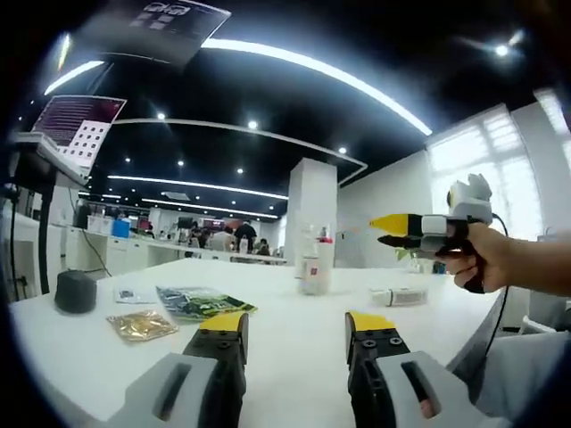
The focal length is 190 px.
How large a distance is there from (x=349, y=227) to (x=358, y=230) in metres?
0.257

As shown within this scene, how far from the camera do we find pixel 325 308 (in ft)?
0.729

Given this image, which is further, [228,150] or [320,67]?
[228,150]

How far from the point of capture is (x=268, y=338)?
0.135 metres

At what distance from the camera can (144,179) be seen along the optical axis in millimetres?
3596

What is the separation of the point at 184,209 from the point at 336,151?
14.415 ft

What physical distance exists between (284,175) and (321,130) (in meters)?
1.467

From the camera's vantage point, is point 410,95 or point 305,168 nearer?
point 410,95

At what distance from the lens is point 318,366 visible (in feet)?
0.293

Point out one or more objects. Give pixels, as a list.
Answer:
- bottles [311, 264]

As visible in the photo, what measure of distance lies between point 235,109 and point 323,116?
1.171 metres

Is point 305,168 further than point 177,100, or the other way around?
point 305,168

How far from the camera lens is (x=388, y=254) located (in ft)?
8.454

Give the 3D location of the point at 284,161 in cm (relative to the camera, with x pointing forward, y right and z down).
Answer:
(327.5, -16.0, -113.3)

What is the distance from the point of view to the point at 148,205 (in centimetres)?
445.8

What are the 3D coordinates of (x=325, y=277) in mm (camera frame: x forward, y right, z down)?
(361, 64, 105)

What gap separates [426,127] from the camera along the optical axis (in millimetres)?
1795

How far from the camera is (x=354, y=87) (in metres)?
1.623
